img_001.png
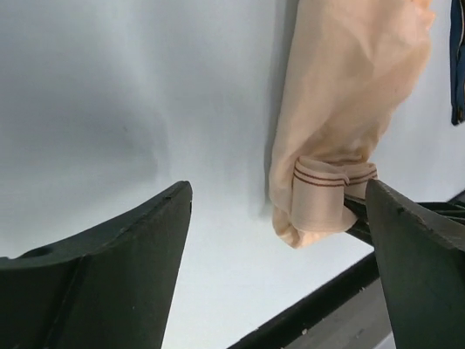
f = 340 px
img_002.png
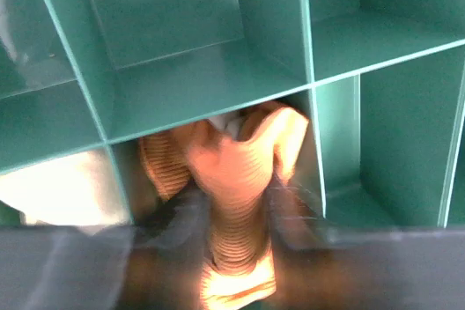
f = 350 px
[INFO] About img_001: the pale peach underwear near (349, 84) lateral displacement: right 4 centimetres
